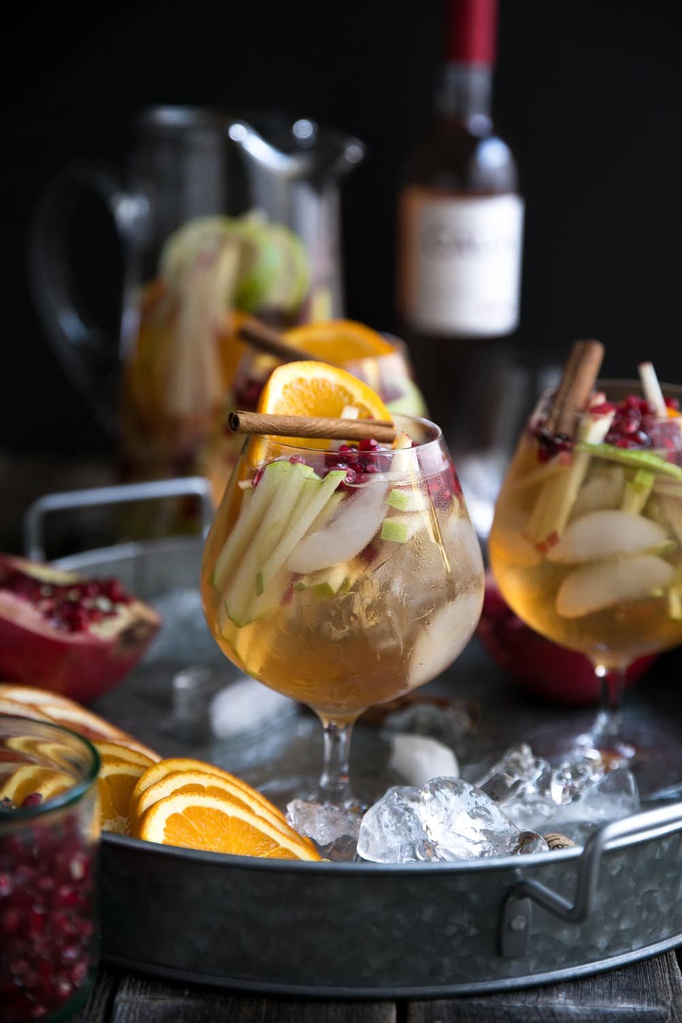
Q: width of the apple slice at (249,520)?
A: 0.8 centimetres.
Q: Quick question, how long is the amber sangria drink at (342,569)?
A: 15.2 centimetres.
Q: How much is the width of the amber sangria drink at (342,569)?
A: 10.1 centimetres.
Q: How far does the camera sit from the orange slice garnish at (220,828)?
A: 68.3 centimetres.
